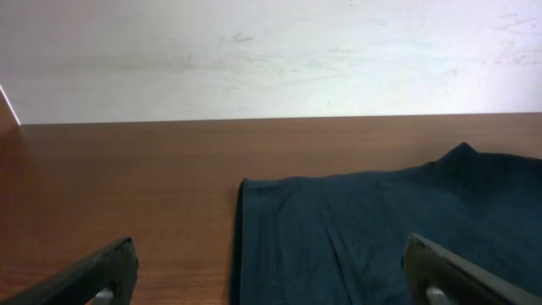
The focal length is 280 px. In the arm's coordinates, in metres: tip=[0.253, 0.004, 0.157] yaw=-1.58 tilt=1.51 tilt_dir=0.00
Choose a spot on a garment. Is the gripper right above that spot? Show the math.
Garment: at (382, 229)
Going straight down, the gripper lands: below the picture
Offset right in the picture ≈ 0.131 m
Offset up in the picture ≈ 0.177 m
Picture right, in the arm's axes = (cos(yaw), sin(yaw)) = (cos(-1.58), sin(-1.58)) = (-0.009, -1.000)
Picture up, in the arm's axes = (-sin(yaw), cos(yaw)) = (1.000, -0.009)
Move = offset right · picture right + offset up · picture up = 0.131 · (-0.009, -1.000) + 0.177 · (1.000, -0.009) = (0.176, -0.133) m
Target = tip + move = (0.253, 0.004) + (0.176, -0.133) = (0.429, -0.129) m
Distance to move = √(0.176² + (-0.133)²) = 0.221 m
Lined up (within 0.02 m)? 0.221 ≥ 0.02, so no
